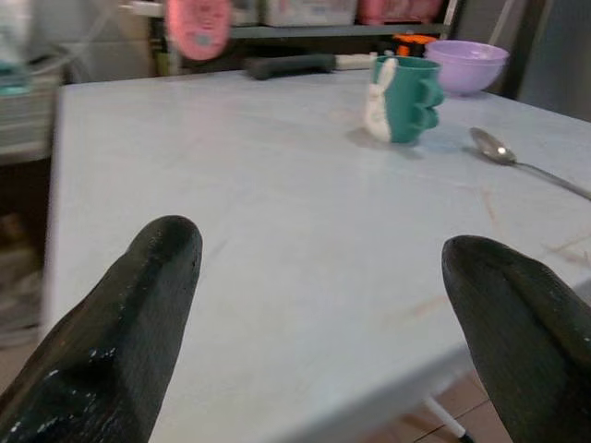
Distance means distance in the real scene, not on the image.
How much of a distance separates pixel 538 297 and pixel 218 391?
0.16m

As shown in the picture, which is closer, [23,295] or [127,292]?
[127,292]

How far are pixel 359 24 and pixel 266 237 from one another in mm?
815

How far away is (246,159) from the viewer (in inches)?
16.47

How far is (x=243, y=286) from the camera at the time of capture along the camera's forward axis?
0.24m

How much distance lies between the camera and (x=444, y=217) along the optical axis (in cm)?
32.8

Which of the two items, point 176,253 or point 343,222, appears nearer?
point 176,253

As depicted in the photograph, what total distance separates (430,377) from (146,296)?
19.1 centimetres

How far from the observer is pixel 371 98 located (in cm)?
45.4

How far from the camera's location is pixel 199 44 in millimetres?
704

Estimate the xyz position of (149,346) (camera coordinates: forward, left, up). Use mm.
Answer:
(67, 27, -23)

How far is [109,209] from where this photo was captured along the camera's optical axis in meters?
0.32

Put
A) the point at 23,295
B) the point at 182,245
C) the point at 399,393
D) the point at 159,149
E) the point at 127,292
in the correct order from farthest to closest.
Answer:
1. the point at 23,295
2. the point at 159,149
3. the point at 399,393
4. the point at 182,245
5. the point at 127,292

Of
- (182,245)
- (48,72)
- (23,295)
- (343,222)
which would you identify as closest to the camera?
(182,245)

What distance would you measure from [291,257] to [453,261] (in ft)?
0.60

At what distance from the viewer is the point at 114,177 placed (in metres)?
0.37

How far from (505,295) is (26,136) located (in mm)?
558

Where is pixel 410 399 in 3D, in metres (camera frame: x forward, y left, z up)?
(0.209, -0.063, -0.102)

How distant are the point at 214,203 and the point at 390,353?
7.87 inches

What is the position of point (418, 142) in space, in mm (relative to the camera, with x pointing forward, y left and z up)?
(475, -153, 97)

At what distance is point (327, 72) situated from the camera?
81.7cm

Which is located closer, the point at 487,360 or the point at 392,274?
the point at 487,360

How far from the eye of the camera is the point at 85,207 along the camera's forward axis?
0.32 m
